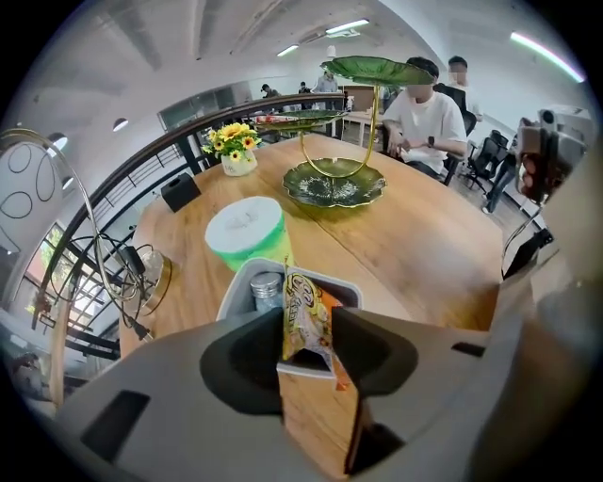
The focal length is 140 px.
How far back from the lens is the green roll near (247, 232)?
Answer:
roughly 144 mm
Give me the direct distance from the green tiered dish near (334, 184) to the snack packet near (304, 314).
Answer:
roughly 325 mm
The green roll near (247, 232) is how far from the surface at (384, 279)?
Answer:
roughly 207 mm
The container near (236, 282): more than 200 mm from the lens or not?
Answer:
no
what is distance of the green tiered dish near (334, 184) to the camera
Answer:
roughly 343 mm
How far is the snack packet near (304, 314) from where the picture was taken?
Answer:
roughly 97 mm
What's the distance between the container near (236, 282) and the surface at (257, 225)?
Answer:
roughly 64 mm
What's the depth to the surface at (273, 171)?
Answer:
roughly 447 mm
